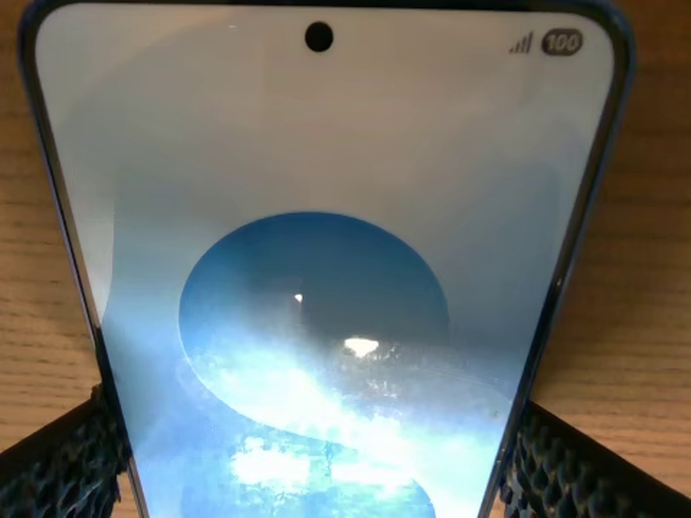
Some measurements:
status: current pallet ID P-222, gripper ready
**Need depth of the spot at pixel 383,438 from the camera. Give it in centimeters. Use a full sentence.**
The spot at pixel 383,438 lies at roughly 8.6 cm from the camera.

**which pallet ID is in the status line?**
The pallet ID is P-222.

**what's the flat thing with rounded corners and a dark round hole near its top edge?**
It's a smartphone with a punch-hole front camera.

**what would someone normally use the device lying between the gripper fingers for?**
It's normally used for calls, messages and running apps.

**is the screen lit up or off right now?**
The screen is lit up.

